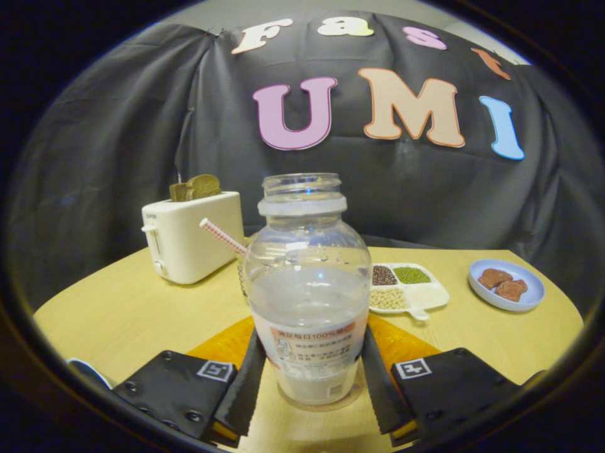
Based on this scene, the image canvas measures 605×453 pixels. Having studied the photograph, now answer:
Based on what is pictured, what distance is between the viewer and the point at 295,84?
0.58 meters

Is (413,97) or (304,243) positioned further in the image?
(413,97)

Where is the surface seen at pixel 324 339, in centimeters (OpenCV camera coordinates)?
(1.0, 6.1, 8.3)

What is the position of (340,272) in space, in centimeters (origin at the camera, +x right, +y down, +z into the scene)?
(1.7, 2.3, 8.8)

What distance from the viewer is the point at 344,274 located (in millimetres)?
88

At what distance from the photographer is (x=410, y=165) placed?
1.780ft

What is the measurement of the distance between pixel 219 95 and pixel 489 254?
3.944 ft

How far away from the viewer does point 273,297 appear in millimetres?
86

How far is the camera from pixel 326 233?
0.09m

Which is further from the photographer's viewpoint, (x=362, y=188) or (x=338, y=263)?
(x=362, y=188)

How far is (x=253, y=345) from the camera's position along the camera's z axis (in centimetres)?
9.4

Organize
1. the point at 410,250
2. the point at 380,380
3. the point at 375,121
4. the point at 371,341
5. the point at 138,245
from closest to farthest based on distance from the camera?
the point at 380,380 → the point at 371,341 → the point at 410,250 → the point at 375,121 → the point at 138,245

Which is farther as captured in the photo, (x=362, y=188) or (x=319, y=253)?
(x=362, y=188)

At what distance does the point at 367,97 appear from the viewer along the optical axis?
1.706ft

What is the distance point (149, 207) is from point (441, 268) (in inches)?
23.65

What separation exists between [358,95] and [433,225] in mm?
543

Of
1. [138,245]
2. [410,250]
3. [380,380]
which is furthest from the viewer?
[138,245]

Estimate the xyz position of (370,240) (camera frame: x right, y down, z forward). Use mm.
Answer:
(221, 50, 649)

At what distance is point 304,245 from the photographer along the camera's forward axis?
0.297ft

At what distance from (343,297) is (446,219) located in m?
0.63

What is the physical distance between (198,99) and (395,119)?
859 mm

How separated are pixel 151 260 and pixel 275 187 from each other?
1.823ft

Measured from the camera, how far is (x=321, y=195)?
9.2 cm
